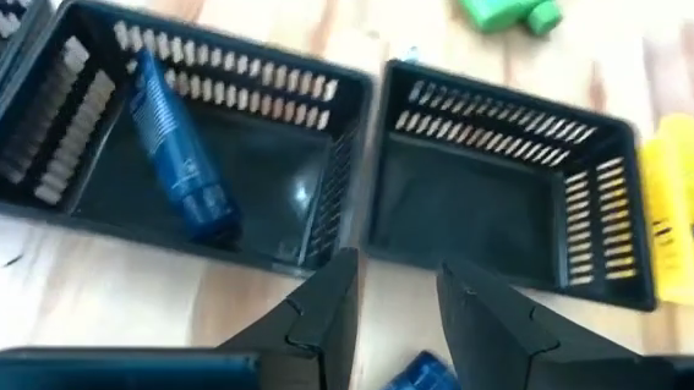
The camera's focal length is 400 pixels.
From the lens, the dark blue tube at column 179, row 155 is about 205 millimetres away.
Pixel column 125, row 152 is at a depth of 233 millimetres.
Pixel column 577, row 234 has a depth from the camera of 250 millimetres.
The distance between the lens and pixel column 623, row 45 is 346 millimetres.
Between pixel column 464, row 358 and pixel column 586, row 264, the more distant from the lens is pixel column 586, row 264.
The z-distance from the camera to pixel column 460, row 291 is 83 millimetres.
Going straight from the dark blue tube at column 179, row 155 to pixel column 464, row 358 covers 174 millimetres.
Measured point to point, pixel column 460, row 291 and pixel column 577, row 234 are 209 millimetres apart.
